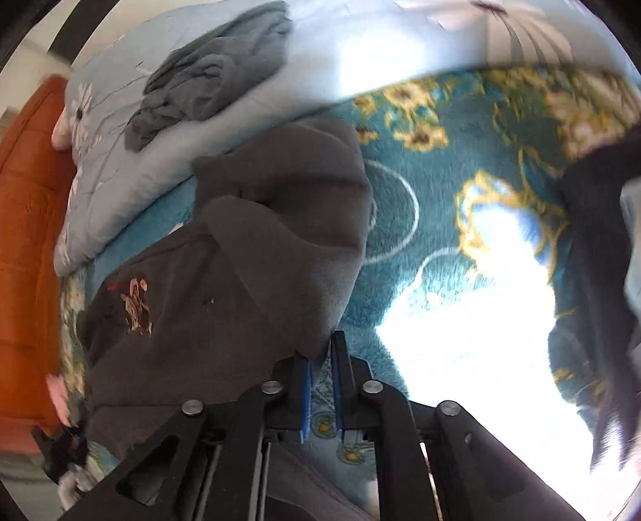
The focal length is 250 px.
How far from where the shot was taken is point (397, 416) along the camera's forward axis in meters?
0.06

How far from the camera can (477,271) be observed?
0.447 ft

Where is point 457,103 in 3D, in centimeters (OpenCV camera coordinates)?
(11.8, -13.8, 16.6)

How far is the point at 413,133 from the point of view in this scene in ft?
0.57

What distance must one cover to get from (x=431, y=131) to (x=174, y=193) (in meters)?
0.34

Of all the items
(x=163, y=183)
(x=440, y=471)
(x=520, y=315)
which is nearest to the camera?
(x=440, y=471)

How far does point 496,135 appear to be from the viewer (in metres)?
0.15

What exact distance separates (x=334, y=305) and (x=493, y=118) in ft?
0.66

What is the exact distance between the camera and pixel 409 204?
6.43 inches

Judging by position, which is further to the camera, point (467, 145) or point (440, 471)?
point (467, 145)

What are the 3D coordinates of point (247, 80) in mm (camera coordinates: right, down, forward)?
(-71, -180, 198)

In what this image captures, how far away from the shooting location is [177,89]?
0.22m

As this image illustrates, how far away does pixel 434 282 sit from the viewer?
0.477ft

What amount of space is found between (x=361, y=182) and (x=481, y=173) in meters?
0.09

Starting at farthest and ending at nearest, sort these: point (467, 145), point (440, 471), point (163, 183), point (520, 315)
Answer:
point (163, 183) → point (467, 145) → point (520, 315) → point (440, 471)

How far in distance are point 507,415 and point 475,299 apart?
0.260 feet

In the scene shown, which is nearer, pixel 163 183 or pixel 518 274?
pixel 518 274

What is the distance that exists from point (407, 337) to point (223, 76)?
0.28 m

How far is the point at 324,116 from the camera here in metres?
0.21

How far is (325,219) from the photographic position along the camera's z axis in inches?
5.75

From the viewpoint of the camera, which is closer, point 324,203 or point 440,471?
point 440,471

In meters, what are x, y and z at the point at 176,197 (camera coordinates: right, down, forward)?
(-0.210, -0.095, 0.321)

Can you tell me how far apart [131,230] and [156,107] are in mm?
234
